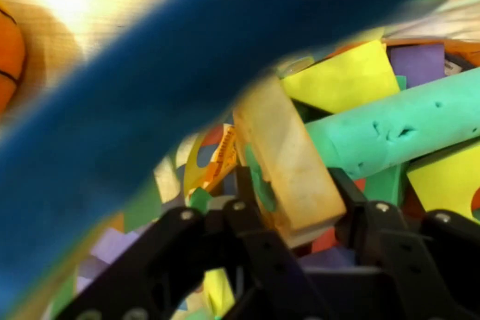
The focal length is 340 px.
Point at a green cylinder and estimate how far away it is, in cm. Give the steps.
Location: (418, 121)
Opposite edges: (410, 88), (431, 152)
Span in the image = √((431 - 410)² + (152 - 88)²) = 67 px
Actual span ≈ 3.5 cm
Distance from the camera = focal length · actual span / span in the image = 340 · 3.5 / 67 = 17.8 cm
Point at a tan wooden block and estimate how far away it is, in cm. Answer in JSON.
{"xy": [286, 134], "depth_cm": 15.8}
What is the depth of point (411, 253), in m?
0.094
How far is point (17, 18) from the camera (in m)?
0.315
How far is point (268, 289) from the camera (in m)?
0.078
